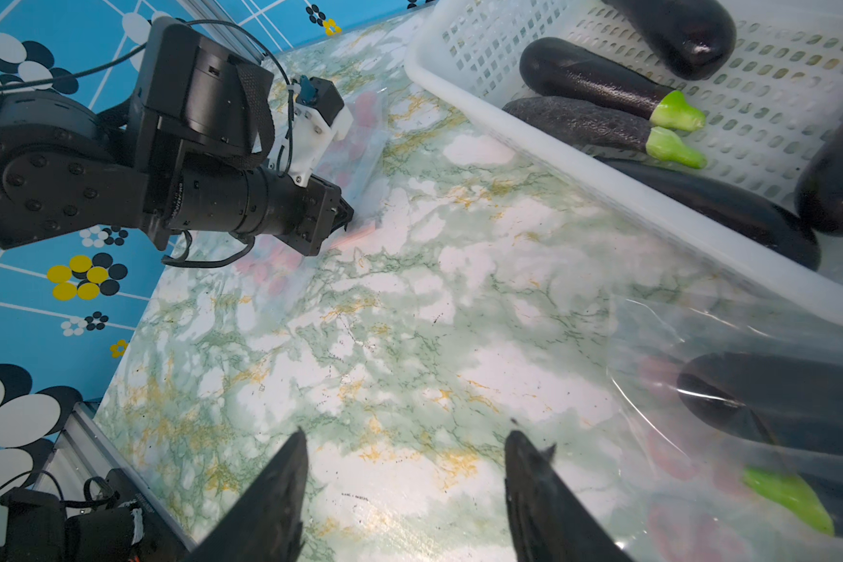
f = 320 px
Centring the basket near x=771, y=103 horizontally in the photo means moving it to the left.
Toward the basket near x=771, y=103, the dark eggplant near x=686, y=28 needs a camera-frame move of 5.8 centimeters to the right, 5.6 centimeters down and 0.6 centimeters back.
